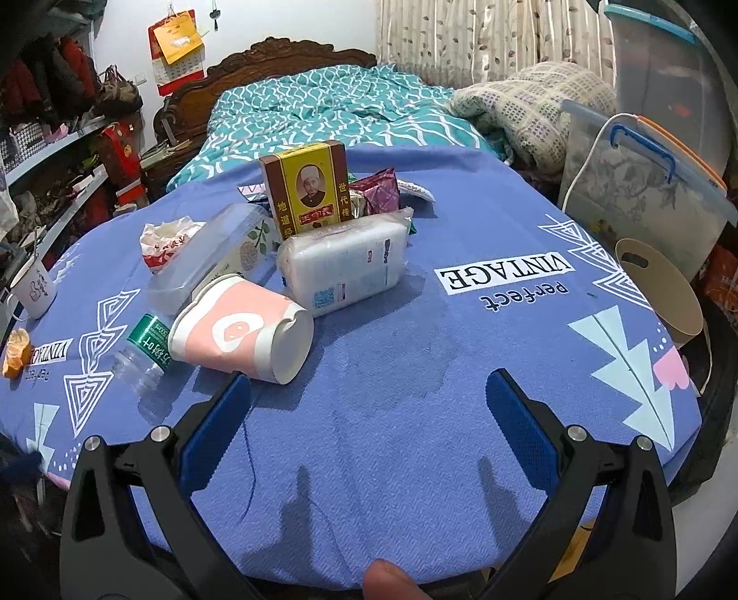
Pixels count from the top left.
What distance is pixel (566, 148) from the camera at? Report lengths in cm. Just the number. 49.1
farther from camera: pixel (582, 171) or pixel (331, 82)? pixel (331, 82)
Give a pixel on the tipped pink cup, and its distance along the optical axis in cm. (239, 329), 16.7 centimetres
